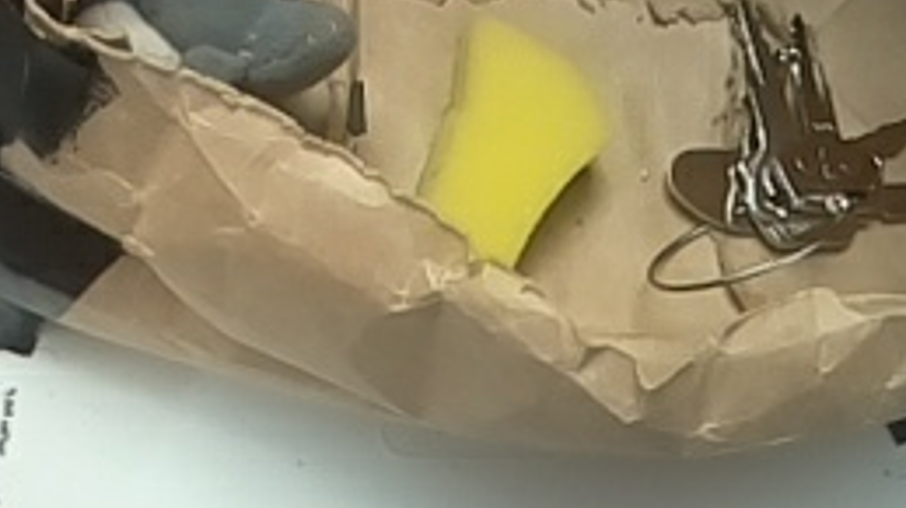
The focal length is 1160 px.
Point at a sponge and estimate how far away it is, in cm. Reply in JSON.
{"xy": [508, 141], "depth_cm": 27.6}
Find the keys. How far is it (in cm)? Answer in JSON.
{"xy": [795, 159], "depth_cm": 29.1}
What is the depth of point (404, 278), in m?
0.18
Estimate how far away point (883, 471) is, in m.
0.29
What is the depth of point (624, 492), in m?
0.29
